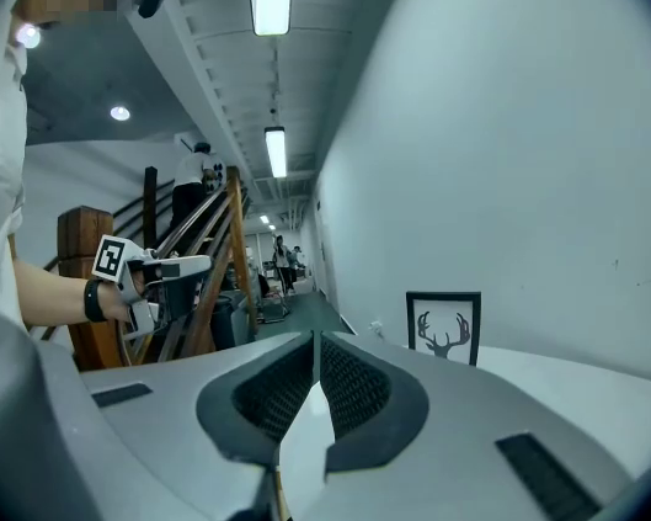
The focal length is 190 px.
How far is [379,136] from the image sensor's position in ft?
3.029

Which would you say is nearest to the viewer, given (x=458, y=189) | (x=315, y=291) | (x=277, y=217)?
(x=458, y=189)

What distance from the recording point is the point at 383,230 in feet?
3.724

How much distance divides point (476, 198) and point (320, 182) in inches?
98.66

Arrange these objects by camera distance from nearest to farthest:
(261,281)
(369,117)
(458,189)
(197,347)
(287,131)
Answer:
(458,189) < (369,117) < (197,347) < (287,131) < (261,281)

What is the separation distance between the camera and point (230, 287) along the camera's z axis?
233.8 centimetres

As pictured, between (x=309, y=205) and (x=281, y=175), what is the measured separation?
1219mm

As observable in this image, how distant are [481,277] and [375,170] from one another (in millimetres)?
856

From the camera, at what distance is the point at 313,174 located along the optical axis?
3019mm

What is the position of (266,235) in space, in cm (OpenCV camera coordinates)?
(-133.9, -54.9, 406.3)

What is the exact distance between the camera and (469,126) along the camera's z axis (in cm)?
40.7

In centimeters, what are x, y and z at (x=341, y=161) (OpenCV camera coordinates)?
(16.0, -94.9, 164.9)

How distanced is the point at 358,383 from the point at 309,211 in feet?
12.917

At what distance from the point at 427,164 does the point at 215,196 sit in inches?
71.77

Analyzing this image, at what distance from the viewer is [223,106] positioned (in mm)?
1370

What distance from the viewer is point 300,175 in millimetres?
3016

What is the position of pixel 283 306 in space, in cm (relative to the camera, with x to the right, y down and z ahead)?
(-68.5, 75.7, 300.1)

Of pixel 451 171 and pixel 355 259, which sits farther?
pixel 355 259

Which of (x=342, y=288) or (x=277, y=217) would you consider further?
(x=277, y=217)

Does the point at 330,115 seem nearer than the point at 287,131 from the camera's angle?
Yes

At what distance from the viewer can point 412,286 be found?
91.3cm

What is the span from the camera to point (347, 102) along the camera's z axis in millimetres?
1210

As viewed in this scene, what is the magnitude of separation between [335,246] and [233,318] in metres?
1.474
